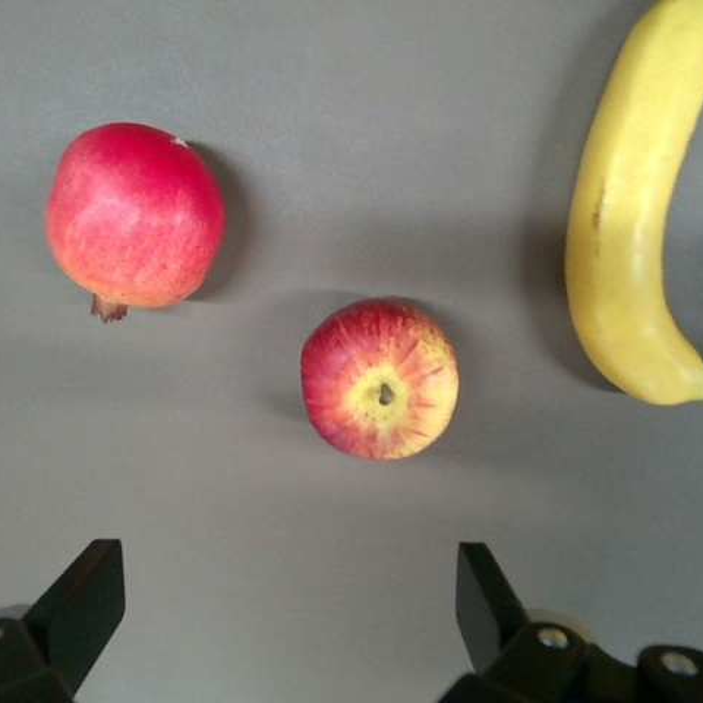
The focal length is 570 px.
Excluding the object nearer the right edge of the view, which one remains, the apple at pixel 381,381 or the long yellow banana at pixel 670,54?
=> The apple
If the camera image were flipped horizontally, on which side of the apple at pixel 381,381 would the long yellow banana at pixel 670,54 appear, right or left?
=> Left
With scissors working up from the picture's bottom, which of the apple at pixel 381,381 or the long yellow banana at pixel 670,54 do they reach first?
=> The apple
